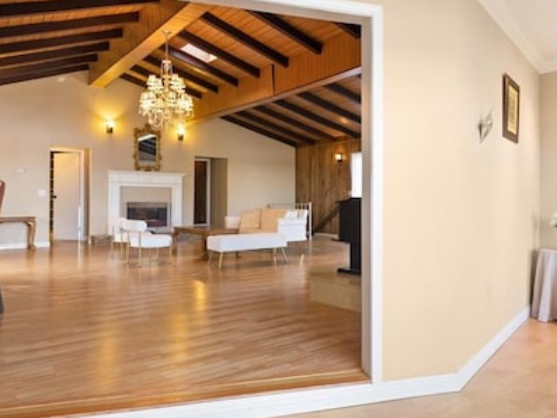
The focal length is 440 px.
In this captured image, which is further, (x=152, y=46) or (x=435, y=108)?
(x=152, y=46)

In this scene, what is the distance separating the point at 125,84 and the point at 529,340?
9594 millimetres

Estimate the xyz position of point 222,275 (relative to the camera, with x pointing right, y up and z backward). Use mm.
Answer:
(-734, -878, -5820)

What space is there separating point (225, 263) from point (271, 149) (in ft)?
21.6

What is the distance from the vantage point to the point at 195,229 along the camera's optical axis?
24.5 feet

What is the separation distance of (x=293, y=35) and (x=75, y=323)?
4518mm

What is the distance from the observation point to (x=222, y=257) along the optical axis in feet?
23.4

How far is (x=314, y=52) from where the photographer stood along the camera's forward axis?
21.1ft

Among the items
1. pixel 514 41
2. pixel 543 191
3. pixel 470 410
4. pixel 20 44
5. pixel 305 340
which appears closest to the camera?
pixel 470 410

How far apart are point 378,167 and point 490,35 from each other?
1596mm

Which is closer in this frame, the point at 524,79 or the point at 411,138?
the point at 411,138

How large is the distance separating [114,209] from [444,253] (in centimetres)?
887

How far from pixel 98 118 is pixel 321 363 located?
29.2 ft

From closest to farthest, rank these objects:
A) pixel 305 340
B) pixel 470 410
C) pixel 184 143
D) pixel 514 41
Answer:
pixel 470 410 < pixel 305 340 < pixel 514 41 < pixel 184 143

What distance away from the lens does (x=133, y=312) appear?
388cm

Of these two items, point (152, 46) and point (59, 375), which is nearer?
point (59, 375)

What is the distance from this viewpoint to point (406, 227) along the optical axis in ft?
8.11

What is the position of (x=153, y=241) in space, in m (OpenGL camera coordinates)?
(-1.89, -0.50, -6.73)

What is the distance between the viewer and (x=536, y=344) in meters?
3.37

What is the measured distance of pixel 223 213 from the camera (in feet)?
40.6

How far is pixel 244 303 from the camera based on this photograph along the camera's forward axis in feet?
13.9

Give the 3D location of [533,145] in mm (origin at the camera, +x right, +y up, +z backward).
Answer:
(2525, 630, -4309)

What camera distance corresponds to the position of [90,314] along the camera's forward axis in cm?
377
